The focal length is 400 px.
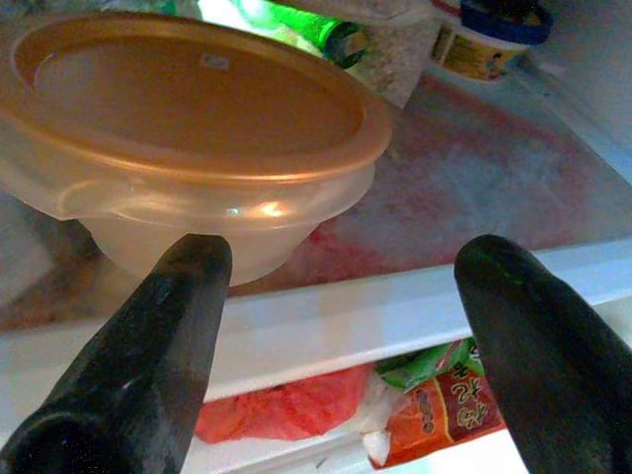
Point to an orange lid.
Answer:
(197,109)

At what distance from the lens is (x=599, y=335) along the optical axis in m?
0.064

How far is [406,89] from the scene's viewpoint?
12.12 inches

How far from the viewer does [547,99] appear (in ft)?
1.249

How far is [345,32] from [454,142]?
0.363 ft

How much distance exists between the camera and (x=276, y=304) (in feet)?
0.506

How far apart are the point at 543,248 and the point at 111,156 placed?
22.3cm

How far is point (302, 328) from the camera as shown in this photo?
6.07 inches

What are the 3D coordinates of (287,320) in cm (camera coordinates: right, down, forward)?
(-1.3, 3.3, 15.3)

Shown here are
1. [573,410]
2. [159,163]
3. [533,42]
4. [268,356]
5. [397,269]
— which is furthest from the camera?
[533,42]

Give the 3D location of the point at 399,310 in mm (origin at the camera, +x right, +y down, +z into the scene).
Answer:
(33, 32, 171)

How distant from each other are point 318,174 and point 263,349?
0.067 meters

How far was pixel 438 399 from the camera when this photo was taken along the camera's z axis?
35.5 centimetres

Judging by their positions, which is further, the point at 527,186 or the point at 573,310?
the point at 527,186

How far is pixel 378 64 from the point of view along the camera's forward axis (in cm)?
29.7

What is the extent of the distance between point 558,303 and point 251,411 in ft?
0.927

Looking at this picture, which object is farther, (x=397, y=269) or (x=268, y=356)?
(x=397, y=269)

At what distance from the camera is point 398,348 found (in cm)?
16.3
